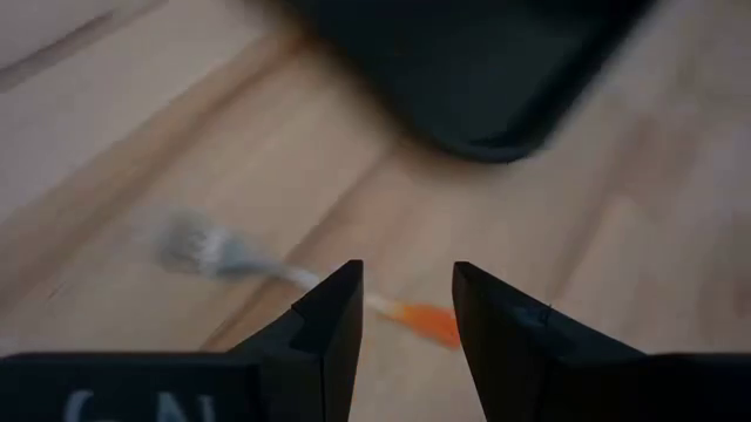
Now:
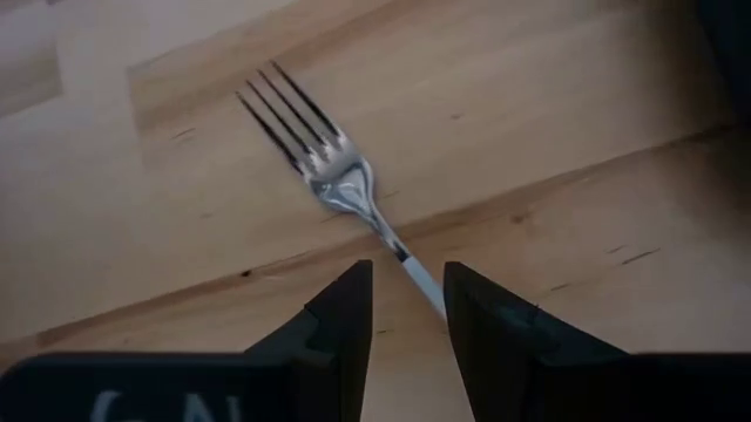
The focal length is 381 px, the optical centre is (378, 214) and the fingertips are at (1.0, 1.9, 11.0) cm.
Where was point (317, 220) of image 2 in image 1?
[225, 292]
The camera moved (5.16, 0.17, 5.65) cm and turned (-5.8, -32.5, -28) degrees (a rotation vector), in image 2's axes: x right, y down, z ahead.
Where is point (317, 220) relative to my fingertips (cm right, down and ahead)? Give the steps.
In image 1: (225, 292)
Lens distortion: small
With the camera's turn undone = (225, 292) rotated by (5.8, 32.5, 28) degrees = (434, 225)
Disparity in x = 434 - 317 = 117 px
Pixels from centre = 434 - 378 = 56 px
Depth = (focal length * move right - pixels from centre * move ahead) / disparity = (381 * 5.16 - 56 * 5.65) / 117 = (1965.96 - 316.4) / 117 = 1649.56 / 117 = 14.1 cm
Right of the camera = (x - centre x) * depth / focal length = (317 - 378) * 14.1 / 381 = -2.3 cm
Down from the camera = (y - centre y) * depth / focal length = (220 - 214) * 14.1 / 381 = 0.2 cm
From the fingertips = (right, down, depth) - fingertips = (-2.3, 0.2, 14.1) - (1.0, 1.9, 11.0) = (-3.3, -1.7, 3.1) cm
Is that point where the fingertips would close? no
